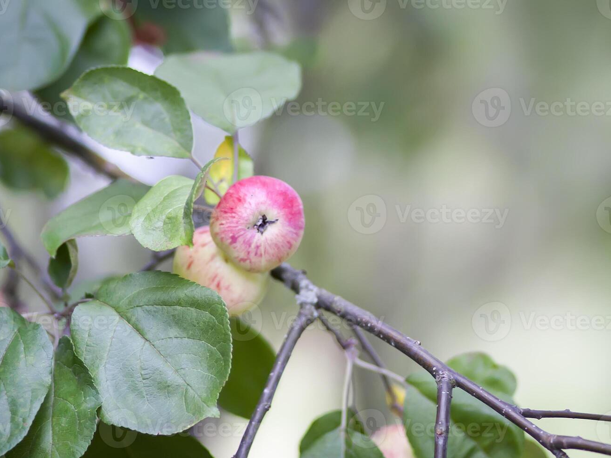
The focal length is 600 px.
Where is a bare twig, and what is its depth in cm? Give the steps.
Position in the image: (380, 364)
Edges: (355, 326), (401, 415)
Apparent size = √((401 − 355)² + (415 − 326)²) = 100 px
True size ≈ 4.9 cm
Distance = focal length × true size / apparent size = 600 × 4.9 / 100 = 29.4 cm
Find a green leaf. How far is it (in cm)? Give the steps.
Position in the image: (154, 351)
Edges: (121, 279), (190, 425)
Apparent size = √((190 − 121)² + (425 − 279)²) = 161 px
True size ≈ 6.2 cm
Distance = focal length × true size / apparent size = 600 × 6.2 / 161 = 23.1 cm
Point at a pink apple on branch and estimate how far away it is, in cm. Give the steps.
Position in the image: (258, 222)
Edges: (235, 262), (283, 181)
Apparent size = √((283 − 235)² + (262 − 181)²) = 94 px
True size ≈ 4.0 cm
Distance = focal length × true size / apparent size = 600 × 4.0 / 94 = 25.5 cm
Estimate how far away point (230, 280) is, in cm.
26.7
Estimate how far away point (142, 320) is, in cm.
23.8
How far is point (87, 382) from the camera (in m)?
0.228
